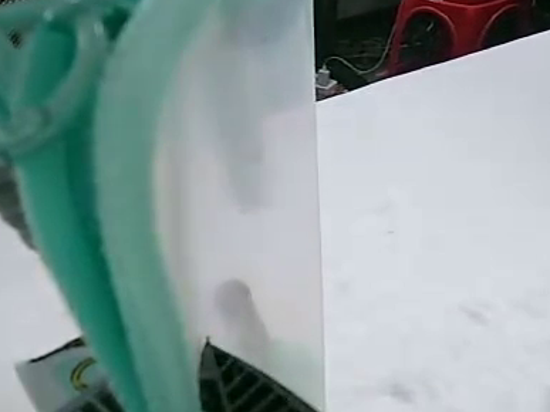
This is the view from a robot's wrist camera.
Between the point at column 499, row 3 and the point at column 401, row 351, the one lying at greater depth is the point at column 499, row 3.
